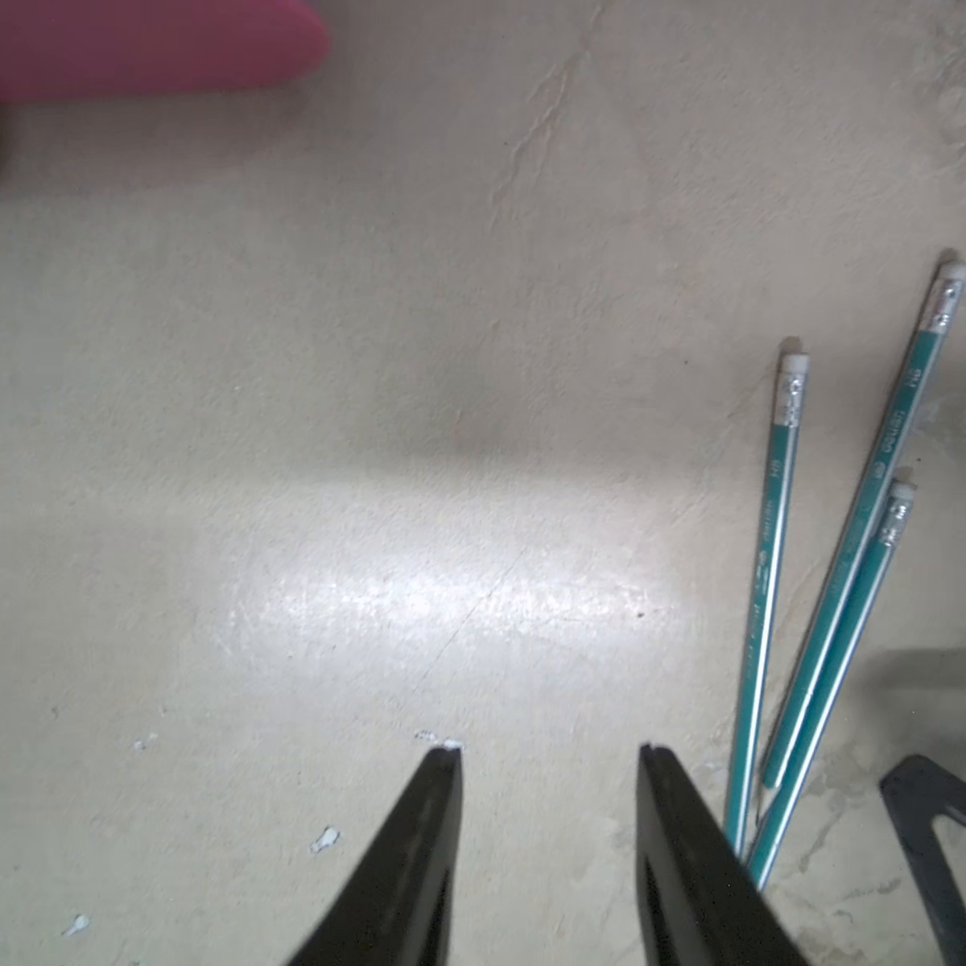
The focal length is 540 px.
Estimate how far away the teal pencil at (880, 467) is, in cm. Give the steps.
True span ≈ 16.7 cm
Opposite edges: (765, 785), (956, 261)
Span in pixels = √((956 − 765)² + (785 − 261)²) = 558 px
Distance from the camera = focal length × true span / span in pixels = 540 × 16.7 / 558 = 16.2 cm
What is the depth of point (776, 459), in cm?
15.9
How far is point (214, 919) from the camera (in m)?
0.174
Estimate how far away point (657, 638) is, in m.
0.171
